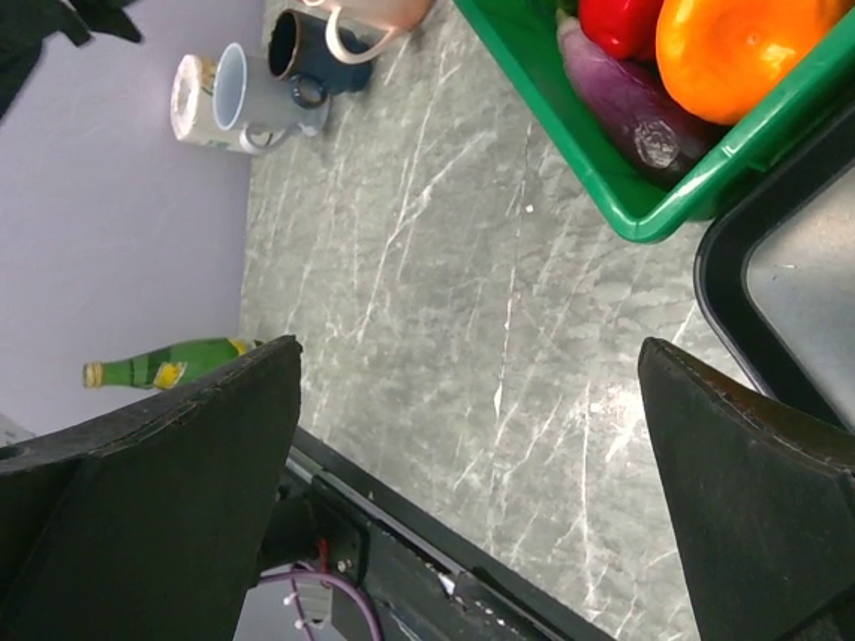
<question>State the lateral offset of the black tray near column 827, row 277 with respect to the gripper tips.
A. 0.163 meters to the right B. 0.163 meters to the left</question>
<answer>A. 0.163 meters to the right</answer>
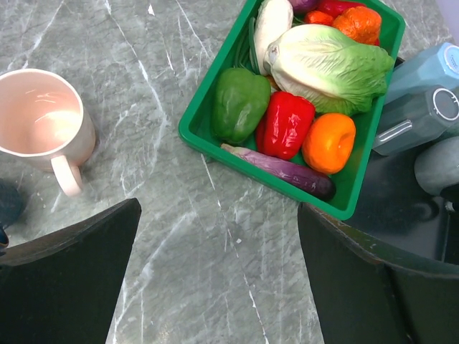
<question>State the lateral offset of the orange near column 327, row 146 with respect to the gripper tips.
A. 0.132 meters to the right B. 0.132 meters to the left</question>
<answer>A. 0.132 meters to the right</answer>
